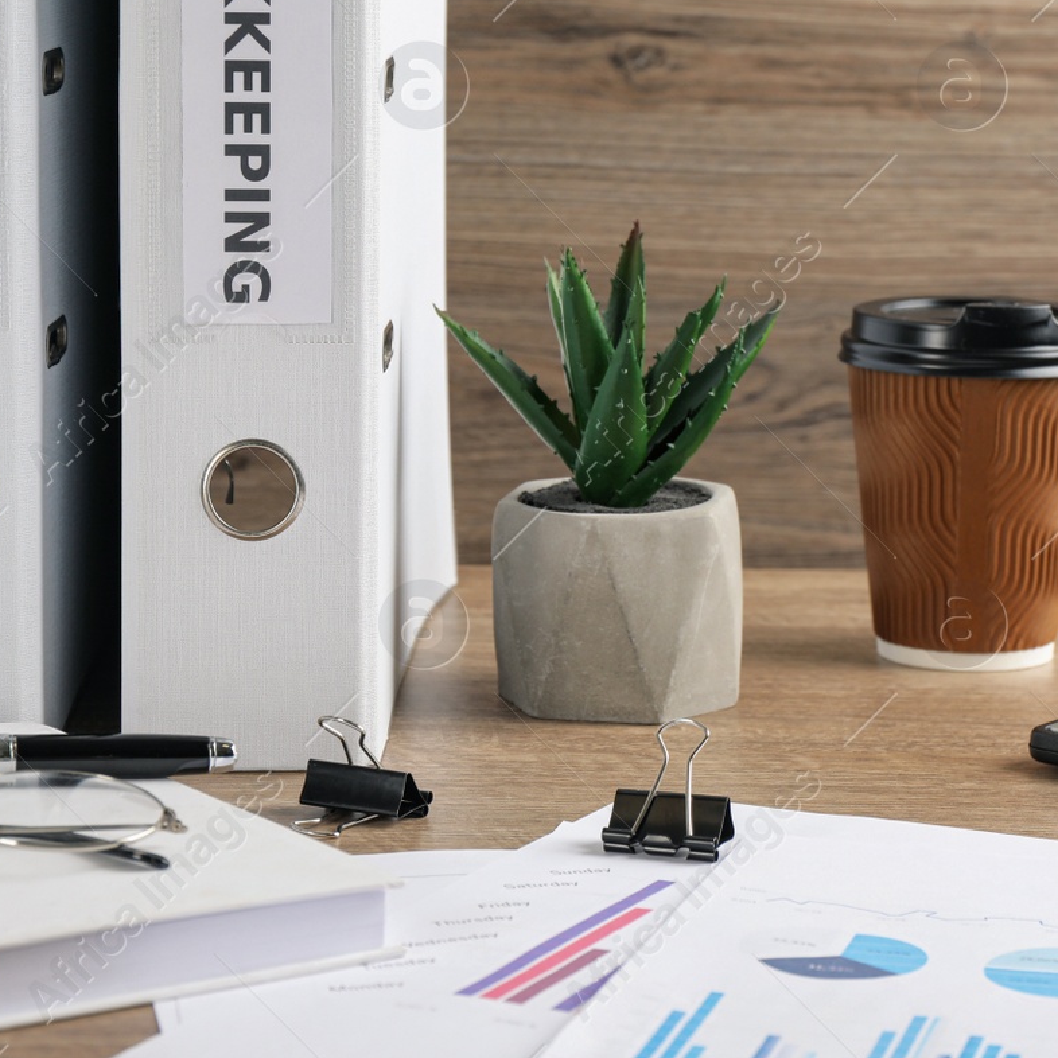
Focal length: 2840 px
(1) quick q: the concrete geometric planter at pixel [617, 607] under 50 cm from the cam?
A. Yes B. No
Solution: B.
(2) Distance between the concrete geometric planter at pixel [617, 607] and the black binder clip at pixel [671, 812] please
A. 5.7 cm B. 21.4 cm C. 2.9 cm D. 11.0 cm
Solution: D.
(3) Quick one: depth of the takeaway coffee cup at pixel [968, 470]?
A. 89.5 cm B. 139.4 cm
Solution: A.
